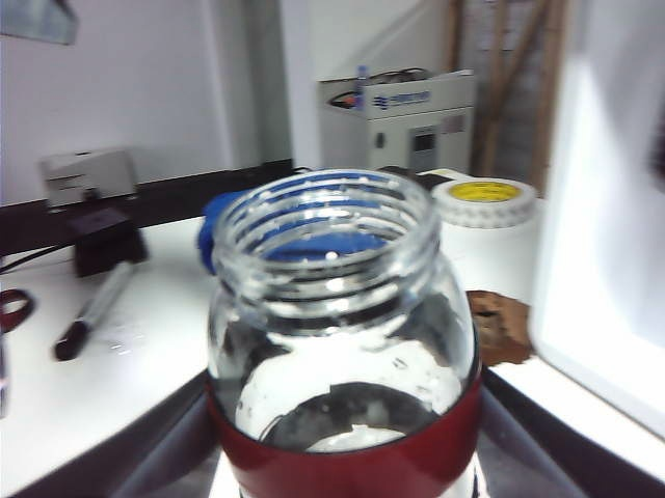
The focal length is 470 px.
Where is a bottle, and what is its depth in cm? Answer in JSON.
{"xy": [345, 384], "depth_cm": 8.0}
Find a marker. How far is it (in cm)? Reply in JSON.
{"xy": [73, 341], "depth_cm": 34.1}
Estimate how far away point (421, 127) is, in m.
1.659
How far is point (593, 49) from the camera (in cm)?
22.5
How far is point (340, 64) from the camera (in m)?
1.902
